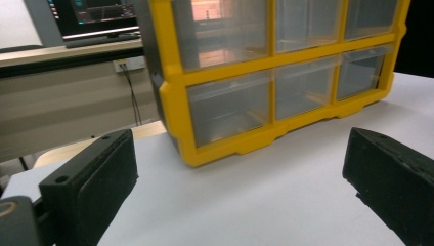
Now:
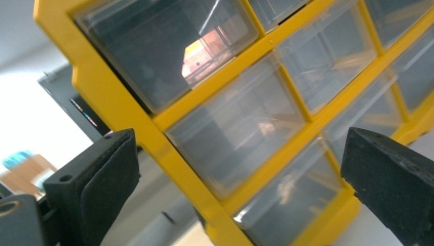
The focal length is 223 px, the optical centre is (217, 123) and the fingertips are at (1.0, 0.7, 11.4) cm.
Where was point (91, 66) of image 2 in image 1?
out of view
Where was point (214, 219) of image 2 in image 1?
[172, 77]
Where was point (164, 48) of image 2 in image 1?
out of view
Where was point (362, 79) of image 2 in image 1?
[320, 50]
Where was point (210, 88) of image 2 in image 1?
out of view
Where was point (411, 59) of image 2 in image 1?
[356, 58]
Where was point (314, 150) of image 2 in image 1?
[264, 76]
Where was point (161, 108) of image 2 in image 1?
out of view
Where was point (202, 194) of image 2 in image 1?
[173, 53]
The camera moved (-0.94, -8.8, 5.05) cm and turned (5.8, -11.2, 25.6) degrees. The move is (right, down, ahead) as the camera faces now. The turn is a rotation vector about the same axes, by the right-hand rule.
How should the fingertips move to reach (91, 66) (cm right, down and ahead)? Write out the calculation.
Same point in image 1: out of view, so can't triangulate
Estimated depth ≈ 14.3 cm
Right of the camera = (x − centre x) × depth ÷ focal length = (91 − 217) × 14.3 ÷ 223 = -8.1 cm
Down from the camera = (y − centre y) × depth ÷ focal length = (66 − 123) × 14.3 ÷ 223 = -3.7 cm
From the fingertips = (right, down, depth) − fingertips = (-8.1, -3.7, 14.3) − (1.0, 0.7, 11.4) = (-9.1, -4.4, 2.9) cm
Would the fingertips close on that exact spot? no
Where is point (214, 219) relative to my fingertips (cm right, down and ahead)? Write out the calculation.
Same point in image 1: (172, 77)
Lens distortion: small
Corrected for the turn = (172, 77) rotated by (-5.8, 11.2, -25.6) degrees = (205, 114)
Disparity in y = 114 − 219 = -105 px
Pixels from centre = 114 − 123 = -9 px
Depth = (focal length × move down − pixels from centre × move ahead) ÷ disparity = (223 × (-8.8) − (-9) × 5.05) ÷ (-105) = (-1962.4 − (-45.45)) ÷ (-105) = -1916.95 ÷ (-105) = 18.3 cm
Right of the camera = (x − centre x) × depth ÷ focal length = (214 − 217) × 18.3 ÷ 223 = -0.2 cm
Down from the camera = (y − centre y) × depth ÷ focal length = (219 − 123) × 18.3 ÷ 223 = 7.9 cm
From the fingertips = (right, down, depth) − fingertips = (-0.2, 7.9, 18.3) − (1.0, 0.7, 11.4) = (-1.2, 7.2, 6.9) cm
Would the fingertips close on that exact spot? no
